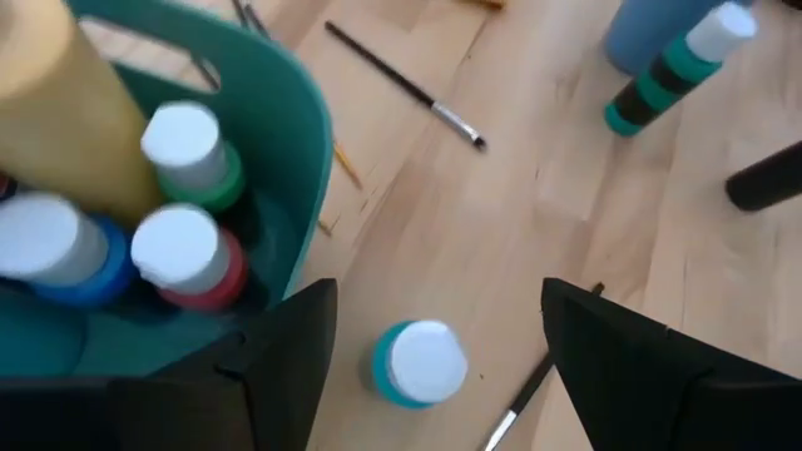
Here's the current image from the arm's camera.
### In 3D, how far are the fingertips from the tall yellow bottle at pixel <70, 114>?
approx. 5.0 inches

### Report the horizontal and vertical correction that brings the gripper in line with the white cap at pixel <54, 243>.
left 4.8 inches, up 0.3 inches

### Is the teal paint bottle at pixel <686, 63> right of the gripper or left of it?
right

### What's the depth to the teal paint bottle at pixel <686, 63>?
approx. 10.0 inches

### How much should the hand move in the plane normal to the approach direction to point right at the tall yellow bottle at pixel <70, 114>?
left 4.4 inches, up 1.8 inches

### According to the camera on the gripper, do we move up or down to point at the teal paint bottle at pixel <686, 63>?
up

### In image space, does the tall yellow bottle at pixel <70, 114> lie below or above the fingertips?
above

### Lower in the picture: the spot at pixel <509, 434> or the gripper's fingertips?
the spot at pixel <509, 434>

